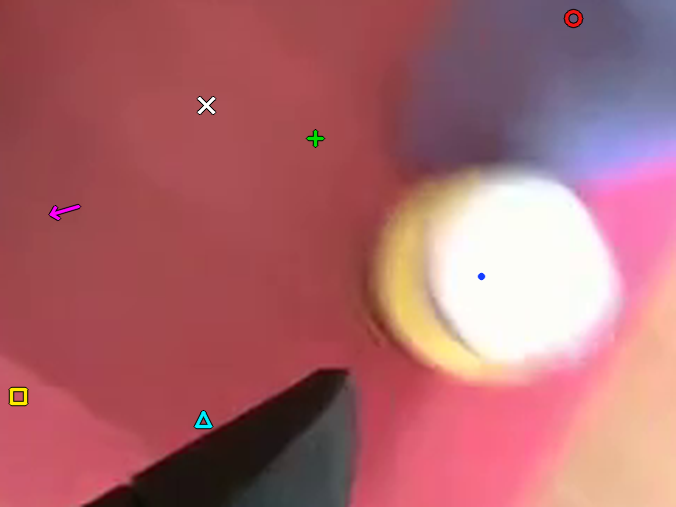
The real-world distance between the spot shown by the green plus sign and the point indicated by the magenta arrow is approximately 61 mm.
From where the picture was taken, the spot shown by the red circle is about 111 mm away.
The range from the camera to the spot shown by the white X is 225 mm.
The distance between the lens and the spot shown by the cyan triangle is 221 mm.
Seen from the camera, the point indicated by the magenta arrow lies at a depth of 222 mm.
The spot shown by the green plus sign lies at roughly 227 mm from the camera.
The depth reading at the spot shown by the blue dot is 125 mm.
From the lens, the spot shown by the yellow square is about 219 mm away.
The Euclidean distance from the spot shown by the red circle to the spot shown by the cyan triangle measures 142 mm.
